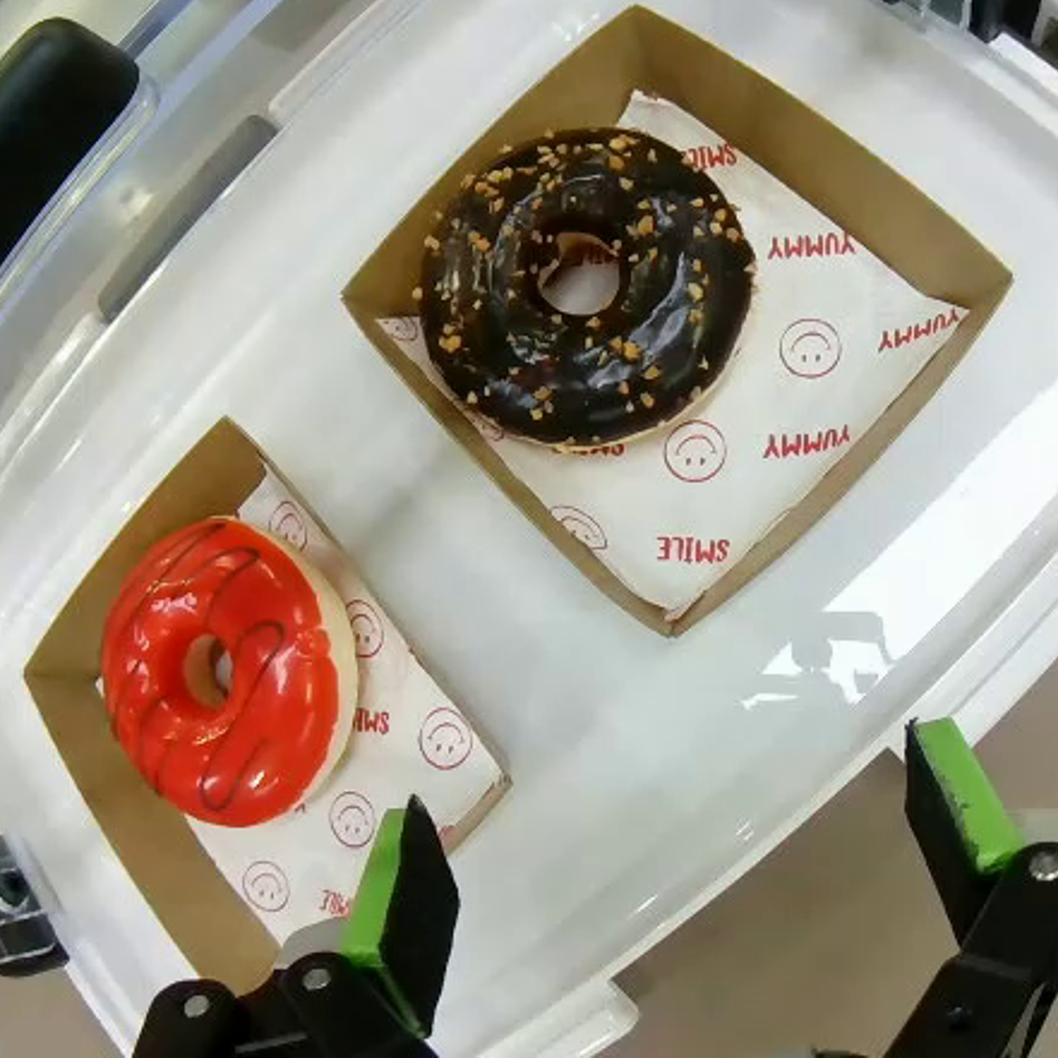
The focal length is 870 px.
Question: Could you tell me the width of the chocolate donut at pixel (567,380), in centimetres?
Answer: 9.5 centimetres

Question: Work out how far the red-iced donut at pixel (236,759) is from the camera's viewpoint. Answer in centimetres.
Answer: 23.0 centimetres

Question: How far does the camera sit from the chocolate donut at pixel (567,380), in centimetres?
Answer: 23.5 centimetres

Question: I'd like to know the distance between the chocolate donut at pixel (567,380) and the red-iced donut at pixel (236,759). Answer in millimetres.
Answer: 143 millimetres

